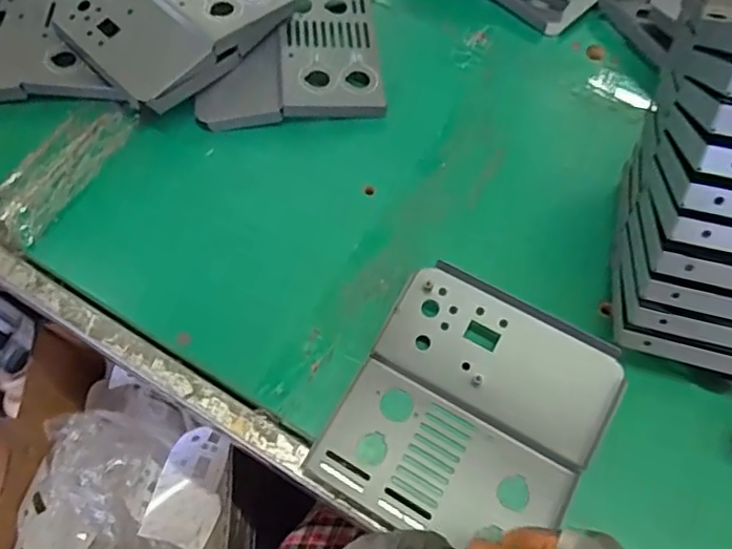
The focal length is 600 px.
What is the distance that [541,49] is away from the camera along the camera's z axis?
0.568 m

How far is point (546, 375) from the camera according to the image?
415 mm

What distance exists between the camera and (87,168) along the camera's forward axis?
50.8 cm

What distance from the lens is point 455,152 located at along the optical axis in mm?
516

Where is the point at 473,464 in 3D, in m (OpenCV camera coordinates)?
(0.070, 0.125, 0.400)

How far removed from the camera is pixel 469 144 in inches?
20.51

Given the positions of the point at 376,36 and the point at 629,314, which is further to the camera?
the point at 376,36

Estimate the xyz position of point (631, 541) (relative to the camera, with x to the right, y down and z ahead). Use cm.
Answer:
(17.4, 17.5, 40.2)

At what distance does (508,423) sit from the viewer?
1.342ft

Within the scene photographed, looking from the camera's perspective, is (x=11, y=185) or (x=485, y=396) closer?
(x=485, y=396)

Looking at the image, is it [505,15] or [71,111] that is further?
[505,15]

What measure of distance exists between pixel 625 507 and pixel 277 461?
237 millimetres

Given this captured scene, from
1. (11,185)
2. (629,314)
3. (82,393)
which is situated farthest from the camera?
(82,393)

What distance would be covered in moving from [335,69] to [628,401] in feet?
1.195

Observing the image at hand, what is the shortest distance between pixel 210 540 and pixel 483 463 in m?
0.455

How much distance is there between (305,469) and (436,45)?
1.306 ft

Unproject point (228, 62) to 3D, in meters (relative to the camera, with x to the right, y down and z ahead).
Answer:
(-0.123, -0.190, 0.523)

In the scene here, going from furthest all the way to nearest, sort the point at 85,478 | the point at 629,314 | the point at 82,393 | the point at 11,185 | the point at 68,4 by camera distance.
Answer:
the point at 82,393 > the point at 85,478 > the point at 68,4 > the point at 11,185 > the point at 629,314

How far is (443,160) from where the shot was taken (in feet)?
1.683

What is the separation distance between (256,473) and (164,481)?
114 millimetres

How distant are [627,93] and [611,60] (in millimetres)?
49

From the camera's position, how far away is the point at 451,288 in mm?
433

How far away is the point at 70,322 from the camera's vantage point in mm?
451
